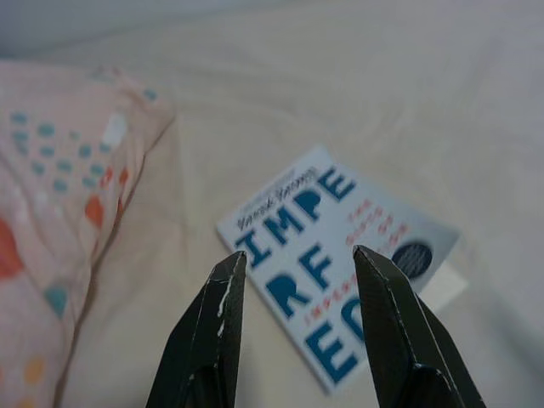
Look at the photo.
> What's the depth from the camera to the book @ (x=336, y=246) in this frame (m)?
0.294 meters
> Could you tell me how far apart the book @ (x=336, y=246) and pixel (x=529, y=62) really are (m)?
0.426 meters
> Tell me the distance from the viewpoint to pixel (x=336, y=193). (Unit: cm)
32.7 centimeters
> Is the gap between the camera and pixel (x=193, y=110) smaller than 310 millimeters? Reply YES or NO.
NO
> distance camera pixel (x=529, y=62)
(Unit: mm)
483 millimeters
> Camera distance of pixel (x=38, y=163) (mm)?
299 millimeters
